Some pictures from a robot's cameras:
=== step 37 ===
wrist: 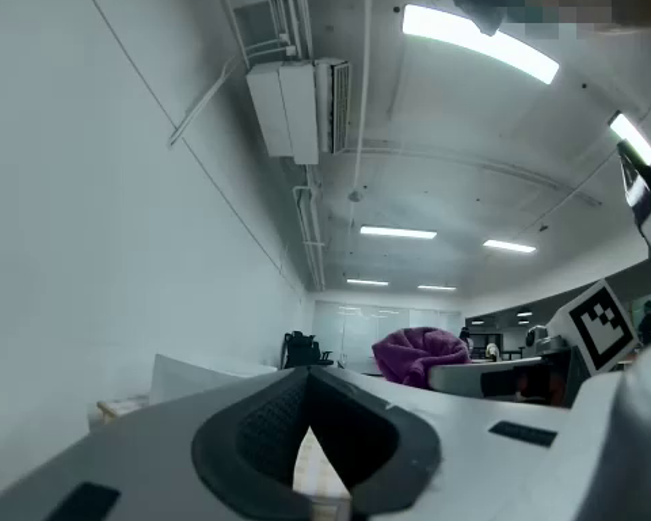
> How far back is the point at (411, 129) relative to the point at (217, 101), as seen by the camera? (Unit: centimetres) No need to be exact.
89 cm
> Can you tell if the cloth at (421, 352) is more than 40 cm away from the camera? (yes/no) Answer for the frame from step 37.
no
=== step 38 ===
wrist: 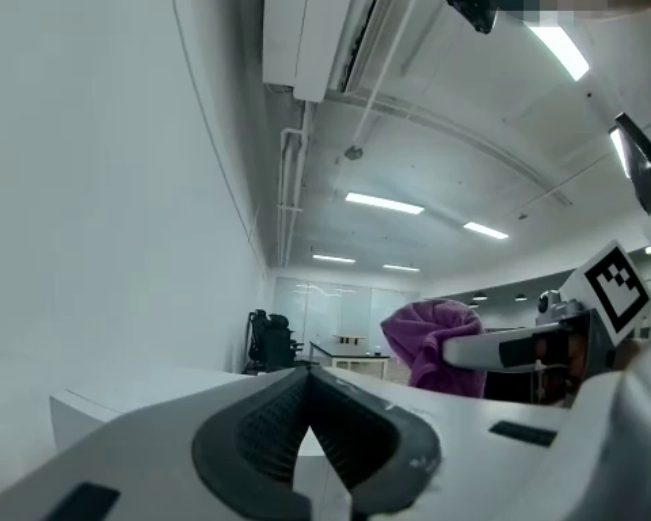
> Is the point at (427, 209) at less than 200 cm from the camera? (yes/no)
no
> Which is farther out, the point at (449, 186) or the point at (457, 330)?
the point at (449, 186)
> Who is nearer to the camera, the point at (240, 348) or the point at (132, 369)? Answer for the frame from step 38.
the point at (132, 369)
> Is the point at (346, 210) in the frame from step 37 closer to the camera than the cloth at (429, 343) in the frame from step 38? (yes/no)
no
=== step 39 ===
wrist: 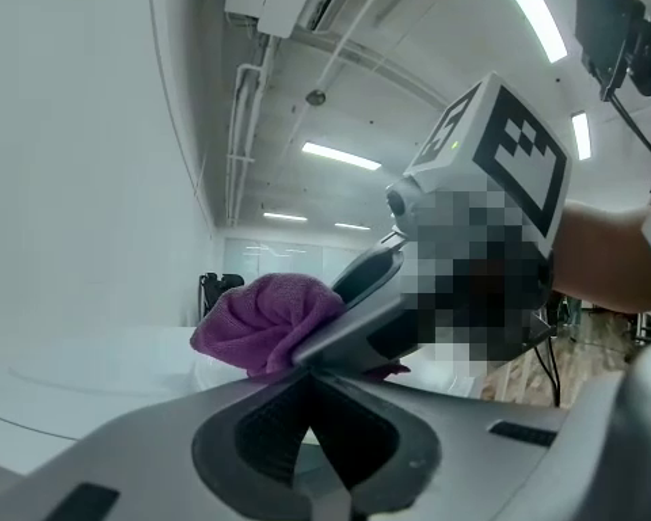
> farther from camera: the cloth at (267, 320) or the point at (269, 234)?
the point at (269, 234)
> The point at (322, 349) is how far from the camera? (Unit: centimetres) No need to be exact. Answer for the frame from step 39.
10 cm
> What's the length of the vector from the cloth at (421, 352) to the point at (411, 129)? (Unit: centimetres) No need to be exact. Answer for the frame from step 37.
263 cm
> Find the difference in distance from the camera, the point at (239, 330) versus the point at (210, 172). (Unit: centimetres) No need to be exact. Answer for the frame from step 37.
65 cm
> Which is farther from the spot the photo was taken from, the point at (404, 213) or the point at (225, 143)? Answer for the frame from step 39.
the point at (225, 143)
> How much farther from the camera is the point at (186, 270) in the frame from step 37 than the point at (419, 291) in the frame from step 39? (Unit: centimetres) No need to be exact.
103 cm
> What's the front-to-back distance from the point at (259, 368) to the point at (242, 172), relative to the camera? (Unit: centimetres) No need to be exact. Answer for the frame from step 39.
272 cm
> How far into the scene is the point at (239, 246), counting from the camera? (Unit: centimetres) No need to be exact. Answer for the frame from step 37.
184 cm
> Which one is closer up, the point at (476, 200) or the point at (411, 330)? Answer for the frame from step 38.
the point at (411, 330)
